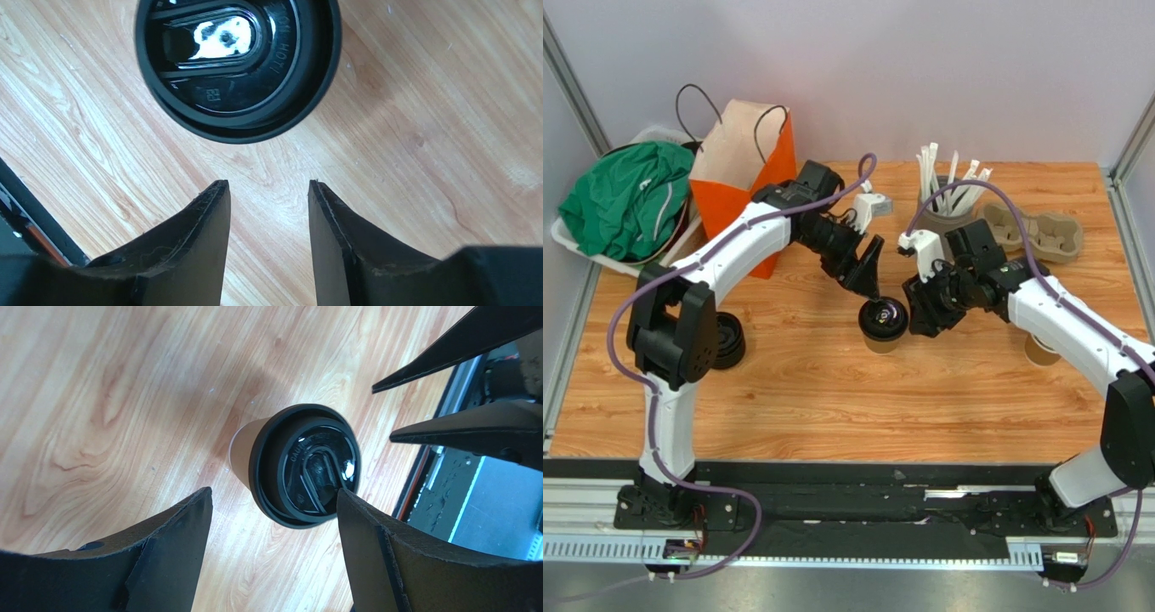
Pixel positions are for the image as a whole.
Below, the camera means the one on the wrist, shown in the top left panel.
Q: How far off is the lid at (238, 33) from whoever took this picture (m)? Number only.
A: 0.141
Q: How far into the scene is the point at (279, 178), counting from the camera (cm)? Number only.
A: 26.3
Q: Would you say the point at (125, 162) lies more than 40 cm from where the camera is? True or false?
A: false
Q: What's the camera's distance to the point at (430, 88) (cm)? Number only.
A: 22.9
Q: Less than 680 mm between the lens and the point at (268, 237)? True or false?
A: true
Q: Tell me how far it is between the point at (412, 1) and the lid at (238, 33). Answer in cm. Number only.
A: 13.2
